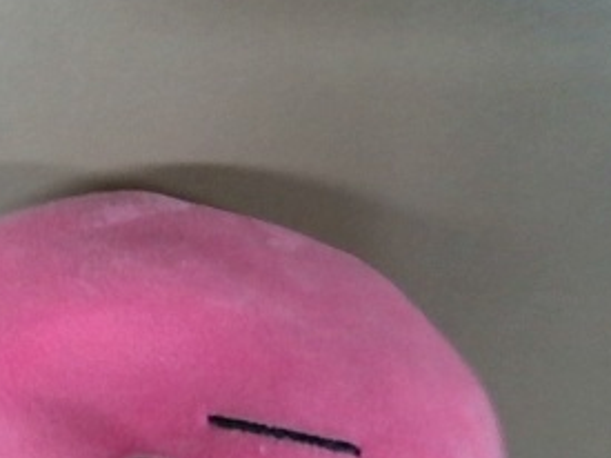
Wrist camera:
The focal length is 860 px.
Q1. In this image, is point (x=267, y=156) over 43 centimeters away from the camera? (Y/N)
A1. N

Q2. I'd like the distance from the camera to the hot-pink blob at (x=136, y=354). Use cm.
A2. 18.8 centimeters

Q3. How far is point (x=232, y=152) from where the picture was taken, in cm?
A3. 28.8 centimeters

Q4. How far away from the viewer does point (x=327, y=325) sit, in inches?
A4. 8.0 inches

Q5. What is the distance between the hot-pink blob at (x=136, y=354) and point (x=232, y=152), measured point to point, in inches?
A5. 4.5 inches

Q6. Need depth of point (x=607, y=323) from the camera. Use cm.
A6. 33.0 centimeters

